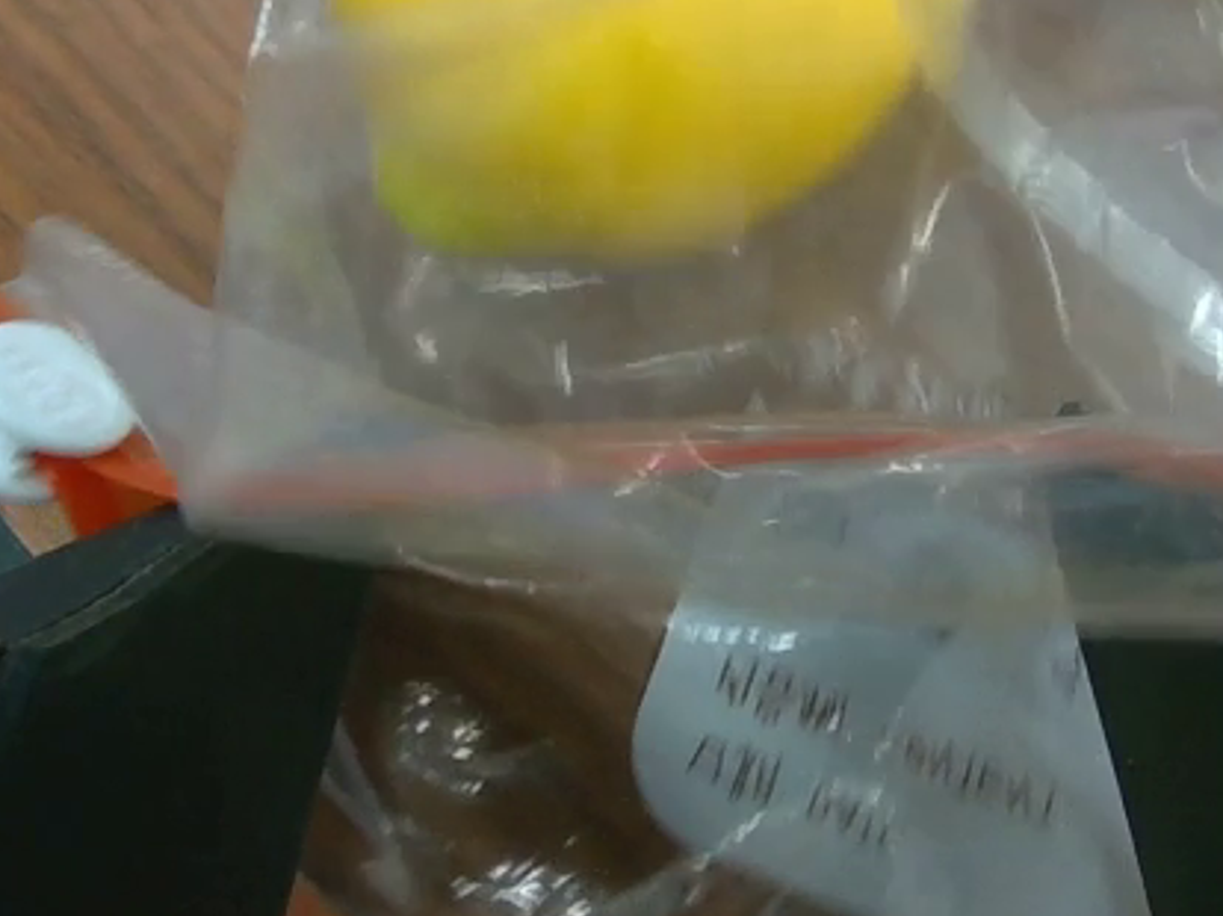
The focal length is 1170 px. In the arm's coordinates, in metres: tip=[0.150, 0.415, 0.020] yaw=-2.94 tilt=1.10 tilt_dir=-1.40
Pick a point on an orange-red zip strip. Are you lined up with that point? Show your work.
Orange-red zip strip: pixel (639, 453)
Where the gripper would land, going straight down: (708, 441)
Gap right in the picture: about -0.008 m
Gap up in the picture: about -0.001 m
Picture right, in the arm's axes = (cos(yaw), sin(yaw)) = (cos(-2.94), sin(-2.94)) = (-0.980, -0.200)
Picture up, in the arm's axes = (-sin(yaw), cos(yaw)) = (0.200, -0.980)
Move = gap right * picture right + gap up * picture up = -0.008 * (-0.980, -0.200) + (-0.001) * (0.200, -0.980) = (0.008, 0.003) m
Goal = tip + move = (0.150, 0.415) + (0.008, 0.003) = (0.158, 0.418) m
Distance to move = sqrt(0.008^2 + 0.003^2) = 0.009 m
Lined up (within 0.02 m)? 0.009 < 0.02, so yes
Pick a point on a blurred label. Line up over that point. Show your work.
Blurred label: pixel (846, 725)
Where the gripper would land, going straight down: (708, 441)
Gap right in the picture: about 0.018 m
Gap up in the picture: about -0.036 m
Picture right, in the arm's axes = (cos(yaw), sin(yaw)) = (cos(-2.94), sin(-2.94)) = (-0.980, -0.200)
Picture up, in the arm's axes = (-sin(yaw), cos(yaw)) = (0.200, -0.980)
Move = gap right * picture right + gap up * picture up = 0.018 * (-0.980, -0.200) + (-0.036) * (0.200, -0.980) = (-0.025, 0.032) m
Goal = tip + move = (0.150, 0.415) + (-0.025, 0.032) = (0.125, 0.447) m
Distance to move = sqrt((-0.025)^2 + 0.032^2) = 0.041 m
Already lined up (within 0.02 m)? 0.041 >= 0.02, so no
